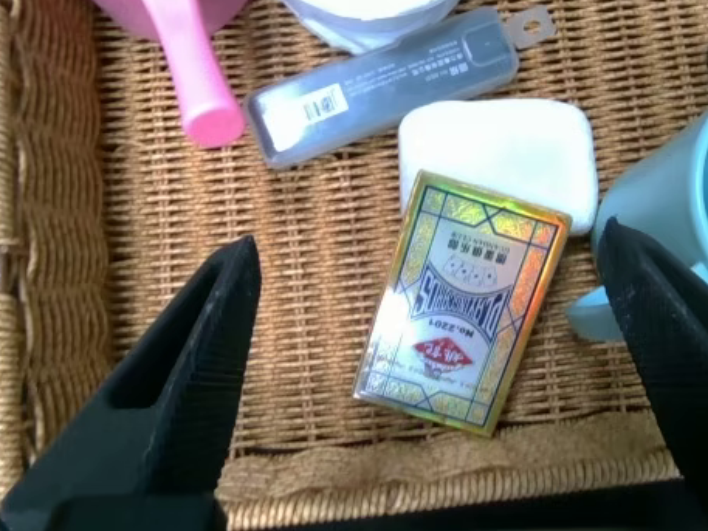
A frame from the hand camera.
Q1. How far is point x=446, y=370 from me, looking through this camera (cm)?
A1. 21.0

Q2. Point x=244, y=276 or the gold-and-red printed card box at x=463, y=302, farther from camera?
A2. gold-and-red printed card box at x=463, y=302

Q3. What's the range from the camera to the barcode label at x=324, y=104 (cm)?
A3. 22.9

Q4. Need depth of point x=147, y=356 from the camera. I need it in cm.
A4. 8.6

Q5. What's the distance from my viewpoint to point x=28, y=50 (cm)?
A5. 20.5

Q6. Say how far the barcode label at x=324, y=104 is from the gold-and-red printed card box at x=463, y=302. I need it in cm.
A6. 10.9

